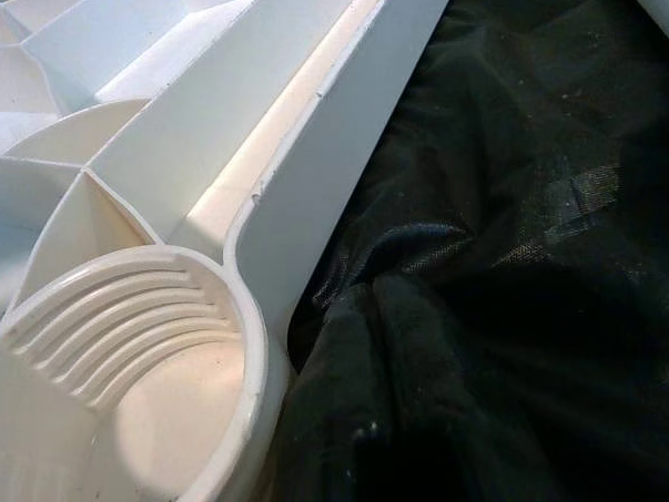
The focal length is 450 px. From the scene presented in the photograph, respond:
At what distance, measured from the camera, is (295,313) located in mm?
103

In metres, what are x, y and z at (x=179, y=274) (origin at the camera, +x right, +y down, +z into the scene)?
(-0.031, 0.005, 0.089)

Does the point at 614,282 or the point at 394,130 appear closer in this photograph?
the point at 614,282

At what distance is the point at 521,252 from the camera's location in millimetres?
95

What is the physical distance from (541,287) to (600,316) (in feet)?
0.038

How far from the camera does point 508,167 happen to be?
0.116 meters

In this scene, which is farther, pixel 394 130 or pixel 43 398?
pixel 394 130

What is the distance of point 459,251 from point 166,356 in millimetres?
75

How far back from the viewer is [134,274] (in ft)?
0.301

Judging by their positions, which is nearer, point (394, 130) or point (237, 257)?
point (237, 257)

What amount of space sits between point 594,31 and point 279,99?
10.9 cm

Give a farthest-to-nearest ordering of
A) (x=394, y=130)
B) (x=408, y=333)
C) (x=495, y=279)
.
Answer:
(x=394, y=130)
(x=495, y=279)
(x=408, y=333)

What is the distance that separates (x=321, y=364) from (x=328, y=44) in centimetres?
15.7

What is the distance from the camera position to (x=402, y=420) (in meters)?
0.057

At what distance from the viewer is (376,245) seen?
111 mm

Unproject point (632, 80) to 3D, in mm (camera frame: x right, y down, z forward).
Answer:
(78, -45, 116)

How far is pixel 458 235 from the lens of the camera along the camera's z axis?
0.363 feet

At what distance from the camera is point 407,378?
61mm

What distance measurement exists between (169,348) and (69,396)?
0.022 metres

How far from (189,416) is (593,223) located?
0.100 m

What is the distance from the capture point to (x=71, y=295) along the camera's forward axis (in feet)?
0.296

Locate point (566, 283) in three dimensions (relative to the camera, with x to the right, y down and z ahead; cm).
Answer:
(4.5, 0.6, 8.7)

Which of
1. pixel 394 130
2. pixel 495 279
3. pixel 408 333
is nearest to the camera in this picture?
pixel 408 333
